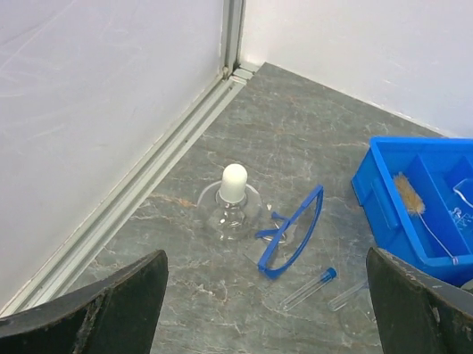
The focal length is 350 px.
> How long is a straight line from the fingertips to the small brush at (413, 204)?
387 millimeters away.
